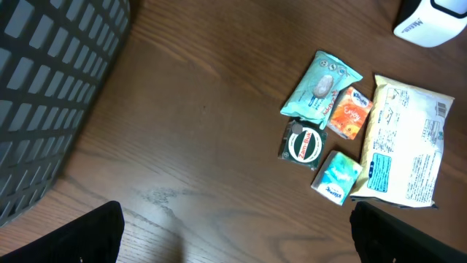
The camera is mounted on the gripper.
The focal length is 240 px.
The white barcode scanner at column 432, row 20 is how far from the camera?
A: 0.760 meters B: 0.378 meters
Answer: B
The small orange packet at column 352, row 109 — how long is it?
A: 0.009 meters B: 0.076 meters C: 0.037 meters D: 0.018 meters
Answer: B
In the real world, how wide is the small orange packet at column 352, row 109?
A: 0.024 meters B: 0.052 meters C: 0.011 meters
Answer: B
